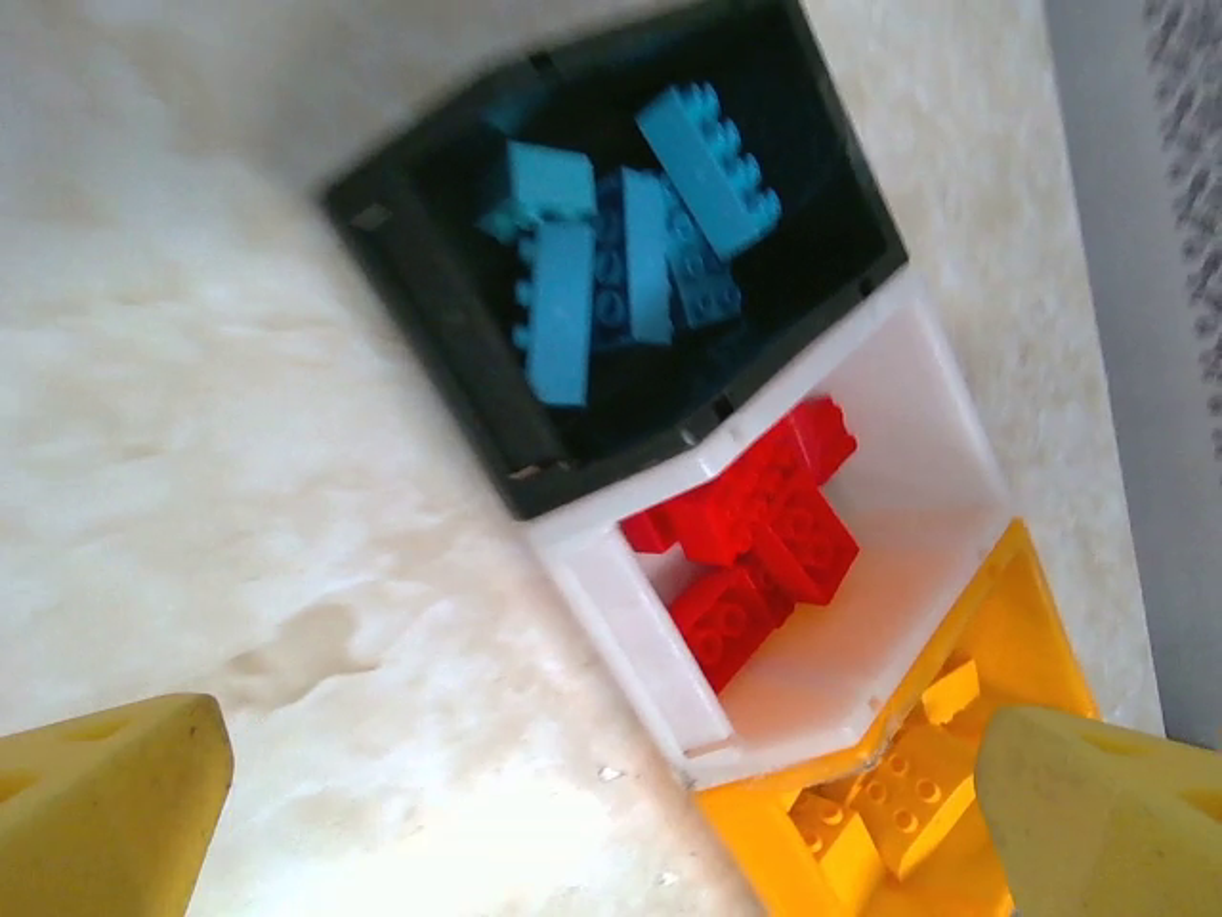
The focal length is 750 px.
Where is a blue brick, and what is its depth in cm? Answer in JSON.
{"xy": [541, 182], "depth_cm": 25.6}
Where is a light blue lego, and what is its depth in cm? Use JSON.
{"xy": [697, 148], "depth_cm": 28.6}
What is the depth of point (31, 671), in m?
0.198
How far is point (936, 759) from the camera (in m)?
0.326
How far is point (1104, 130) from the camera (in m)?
0.582
